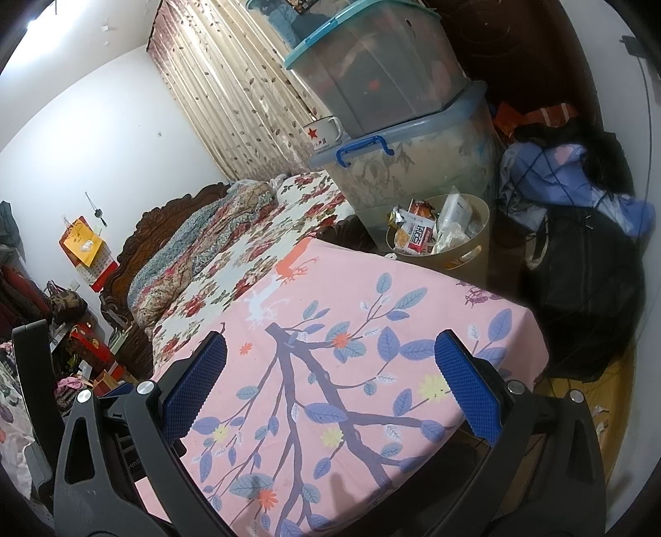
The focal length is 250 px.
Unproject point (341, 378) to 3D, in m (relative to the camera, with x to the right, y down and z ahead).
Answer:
(0.013, 0.138, 0.291)

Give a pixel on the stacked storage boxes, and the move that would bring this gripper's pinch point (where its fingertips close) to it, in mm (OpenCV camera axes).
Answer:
[413, 165], offset (186, -264, 393)

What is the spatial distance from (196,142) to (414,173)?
2623 mm

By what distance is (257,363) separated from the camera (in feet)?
1.278

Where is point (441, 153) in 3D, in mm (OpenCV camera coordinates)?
(236, -238, 466)

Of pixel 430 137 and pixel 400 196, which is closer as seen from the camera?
pixel 430 137

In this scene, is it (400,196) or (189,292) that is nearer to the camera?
(400,196)

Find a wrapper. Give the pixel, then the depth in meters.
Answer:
(421, 235), 0.450 meters

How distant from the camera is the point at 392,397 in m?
0.235

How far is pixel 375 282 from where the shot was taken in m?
0.406

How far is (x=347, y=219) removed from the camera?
868 mm

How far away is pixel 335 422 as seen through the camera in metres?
0.242

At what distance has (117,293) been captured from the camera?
1.766 meters

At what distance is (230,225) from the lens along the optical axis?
1638 millimetres

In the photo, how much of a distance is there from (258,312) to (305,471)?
1.231 feet

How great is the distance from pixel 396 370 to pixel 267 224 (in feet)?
4.387

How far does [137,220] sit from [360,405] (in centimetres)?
262.4

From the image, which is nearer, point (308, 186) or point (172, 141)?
point (308, 186)

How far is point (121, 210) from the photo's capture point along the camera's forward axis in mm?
1808

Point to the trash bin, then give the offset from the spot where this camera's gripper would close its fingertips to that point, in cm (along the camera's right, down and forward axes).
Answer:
(462, 252), offset (22.3, -5.9, 26.1)
